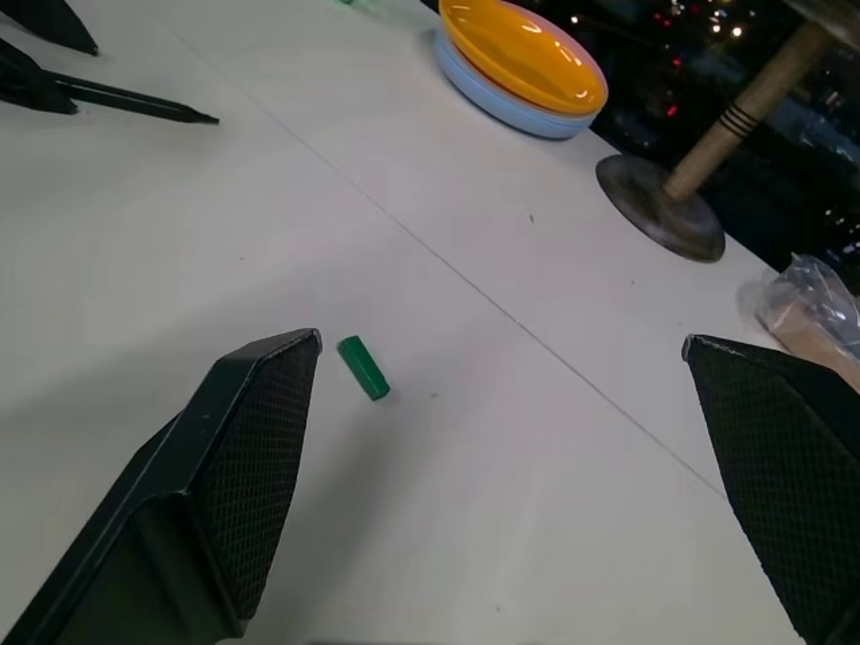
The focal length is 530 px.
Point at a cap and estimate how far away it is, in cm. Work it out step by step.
Pixel: (364, 367)
Edges: (344, 338), (383, 397)
Size in the image = sqrt((383 - 344)**2 + (397 - 338)**2) = 71 px
Actual size ~ 3.5 cm
Distance = focal length * actual size / size in the image = 530 * 3.5 / 71 = 26.1 cm
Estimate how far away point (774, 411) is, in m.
0.076
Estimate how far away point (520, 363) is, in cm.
33.1
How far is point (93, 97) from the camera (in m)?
0.309
